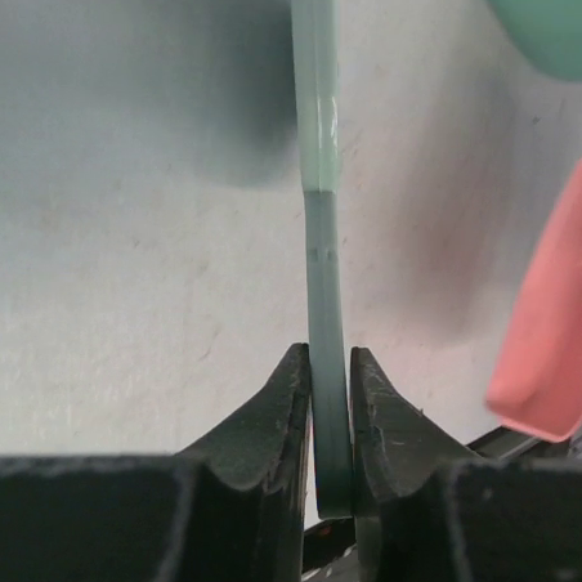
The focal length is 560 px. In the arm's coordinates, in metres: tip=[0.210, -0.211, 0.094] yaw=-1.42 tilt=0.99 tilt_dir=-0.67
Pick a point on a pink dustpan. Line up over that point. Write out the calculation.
Pink dustpan: at (567, 340)
Spot straight below the gripper: (159, 299)
Gap right in the picture ≈ 0.221 m
Gap up in the picture ≈ -0.060 m
Picture right, in the arm's axes = (cos(yaw), sin(yaw)) = (cos(-1.42), sin(-1.42)) = (0.150, -0.989)
Picture up, in the arm's axes = (-sin(yaw), cos(yaw)) = (0.989, 0.150)
Move = gap right * picture right + gap up * picture up = 0.221 * (0.150, -0.989) + (-0.060) * (0.989, 0.150) = (-0.026, -0.228) m
New position = tip + move = (0.210, -0.211) + (-0.026, -0.228) = (0.184, -0.439) m
Distance to move = sqrt((-0.026)^2 + (-0.228)^2) = 0.229 m
Lined up already (within 0.02 m)? 0.229 >= 0.02, so no
